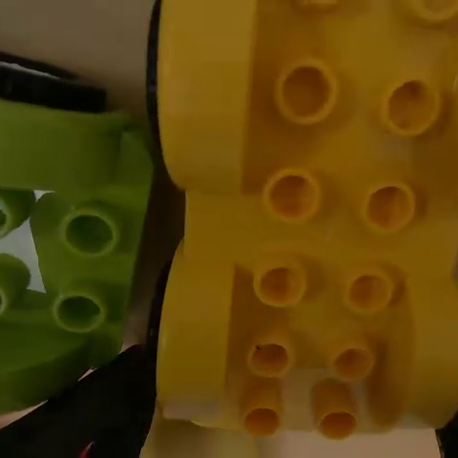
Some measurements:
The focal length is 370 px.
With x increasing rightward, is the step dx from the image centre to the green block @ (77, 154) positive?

No.

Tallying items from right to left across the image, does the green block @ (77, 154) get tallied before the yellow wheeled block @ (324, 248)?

No.

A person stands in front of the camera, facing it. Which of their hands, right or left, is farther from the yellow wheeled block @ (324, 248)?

Right.

